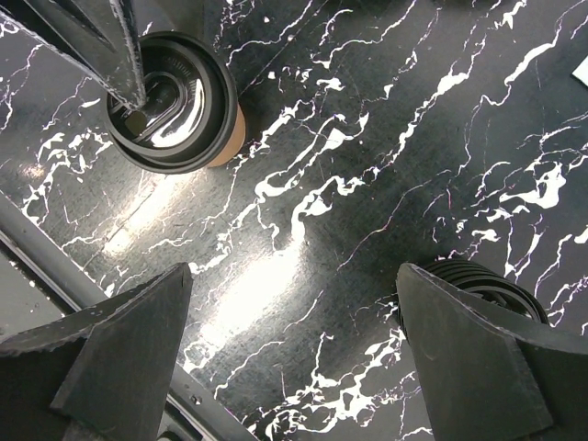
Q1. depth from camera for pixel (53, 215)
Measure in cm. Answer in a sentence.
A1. Seen from the camera, pixel (53, 215) lies at a depth of 34.3 cm.

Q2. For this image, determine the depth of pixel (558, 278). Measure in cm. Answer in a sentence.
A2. Along the camera's viewing axis, pixel (558, 278) is 31.2 cm out.

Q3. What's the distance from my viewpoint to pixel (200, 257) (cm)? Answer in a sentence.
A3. Judging by eye, pixel (200, 257) is 33.5 cm from the camera.

